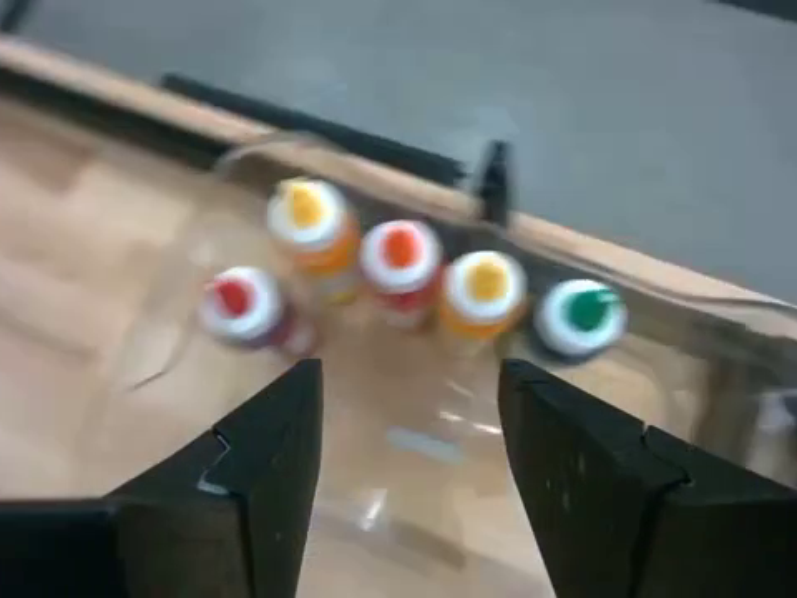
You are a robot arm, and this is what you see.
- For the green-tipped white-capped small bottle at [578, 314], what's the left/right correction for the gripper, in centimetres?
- 6.6 cm right.
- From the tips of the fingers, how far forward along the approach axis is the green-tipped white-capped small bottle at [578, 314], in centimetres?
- 8.8 cm.
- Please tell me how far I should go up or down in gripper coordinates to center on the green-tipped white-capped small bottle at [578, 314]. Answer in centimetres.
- 2.0 cm down.
